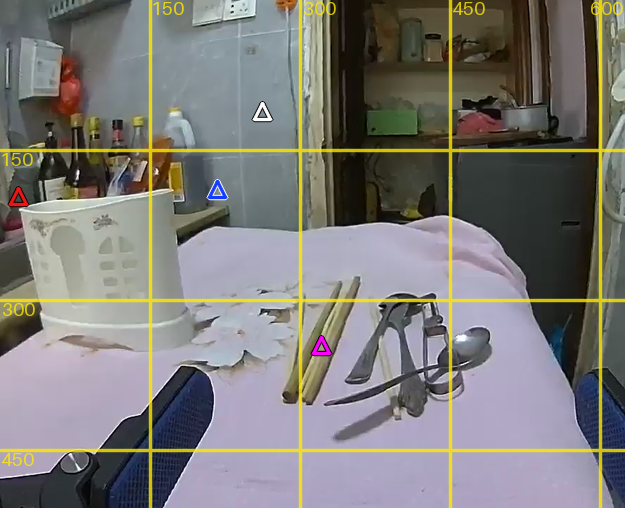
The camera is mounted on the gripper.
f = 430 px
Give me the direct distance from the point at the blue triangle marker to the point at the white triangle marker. ~221 millimeters
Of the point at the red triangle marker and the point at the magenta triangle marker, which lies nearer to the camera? the point at the magenta triangle marker
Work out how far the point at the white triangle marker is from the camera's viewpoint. ~984 millimeters
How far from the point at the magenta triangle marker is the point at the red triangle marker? ~1007 millimeters
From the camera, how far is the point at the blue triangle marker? ~1059 millimeters
